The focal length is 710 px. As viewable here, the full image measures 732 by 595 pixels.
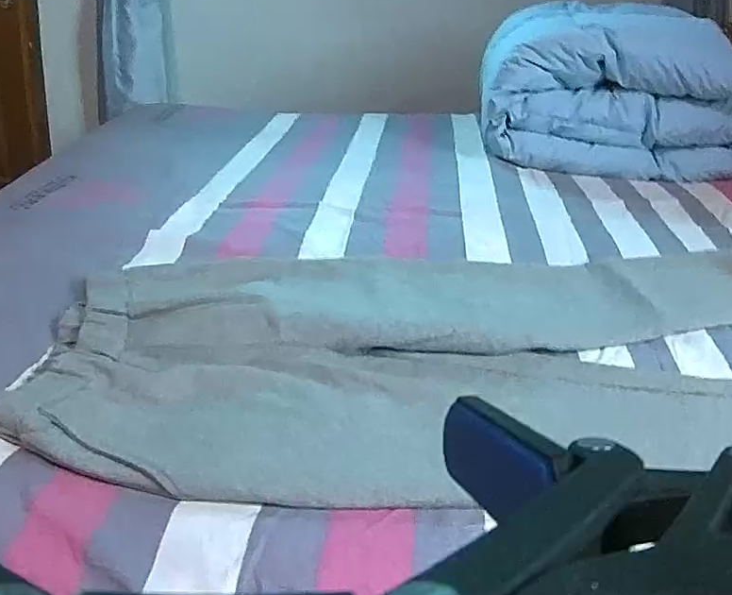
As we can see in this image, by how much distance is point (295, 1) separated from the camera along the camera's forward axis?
188.3 centimetres

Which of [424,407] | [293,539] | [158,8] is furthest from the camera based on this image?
[158,8]

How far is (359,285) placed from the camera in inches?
28.75

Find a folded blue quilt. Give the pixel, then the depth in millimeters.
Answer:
[623,94], 1107 millimeters

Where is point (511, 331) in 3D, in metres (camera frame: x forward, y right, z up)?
(0.644, 0.136, -0.033)

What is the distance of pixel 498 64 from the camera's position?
114.9 cm

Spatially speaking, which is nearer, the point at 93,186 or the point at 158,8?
the point at 93,186

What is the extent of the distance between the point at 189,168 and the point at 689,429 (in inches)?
34.54

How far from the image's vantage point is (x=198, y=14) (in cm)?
189.8

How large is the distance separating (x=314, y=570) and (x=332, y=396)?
17.9 centimetres

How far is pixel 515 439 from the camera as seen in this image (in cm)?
11.5

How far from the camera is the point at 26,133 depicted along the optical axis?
2019mm

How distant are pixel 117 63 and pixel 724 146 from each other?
1591mm

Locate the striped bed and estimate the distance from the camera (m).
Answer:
[218,179], 1.062 m

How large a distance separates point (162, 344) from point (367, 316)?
182mm

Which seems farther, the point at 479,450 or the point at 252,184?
the point at 252,184

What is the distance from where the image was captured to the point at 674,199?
1015mm

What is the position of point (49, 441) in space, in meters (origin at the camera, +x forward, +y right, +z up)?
(0.460, -0.221, -0.107)

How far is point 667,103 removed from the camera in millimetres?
1098
